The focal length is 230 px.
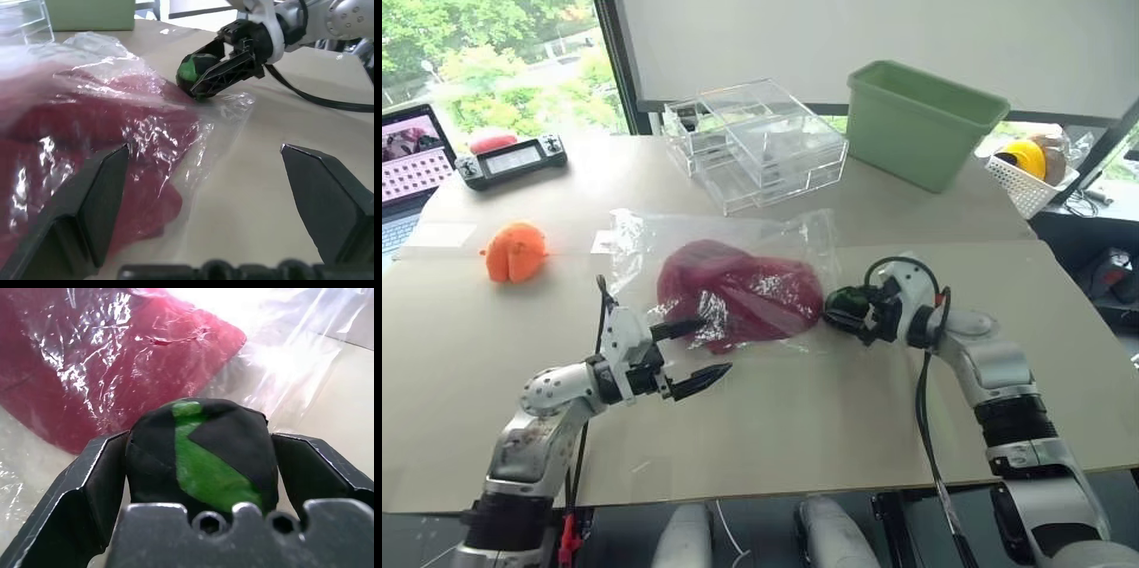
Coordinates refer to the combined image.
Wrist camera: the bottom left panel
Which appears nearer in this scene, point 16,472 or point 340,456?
point 340,456

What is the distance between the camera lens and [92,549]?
0.210 feet

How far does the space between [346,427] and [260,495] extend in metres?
0.078

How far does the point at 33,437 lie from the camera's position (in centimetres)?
11.6

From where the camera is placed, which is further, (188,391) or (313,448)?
(188,391)

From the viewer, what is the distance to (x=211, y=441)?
7.8 cm

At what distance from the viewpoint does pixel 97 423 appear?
0.325 ft

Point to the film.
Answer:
(292, 358)

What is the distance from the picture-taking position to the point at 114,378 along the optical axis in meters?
0.103

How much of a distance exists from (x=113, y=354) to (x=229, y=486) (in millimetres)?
76

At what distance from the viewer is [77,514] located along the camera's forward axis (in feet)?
0.197

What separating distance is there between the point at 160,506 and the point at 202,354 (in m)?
0.087

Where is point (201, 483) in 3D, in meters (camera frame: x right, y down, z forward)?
(0.006, 0.018, 0.073)

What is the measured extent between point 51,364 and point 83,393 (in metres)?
0.025

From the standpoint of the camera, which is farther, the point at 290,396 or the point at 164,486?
the point at 290,396

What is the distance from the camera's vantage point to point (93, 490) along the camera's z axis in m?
0.063

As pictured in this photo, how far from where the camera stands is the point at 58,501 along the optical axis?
0.056 m

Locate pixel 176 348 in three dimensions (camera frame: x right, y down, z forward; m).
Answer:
(-0.004, -0.038, 0.111)
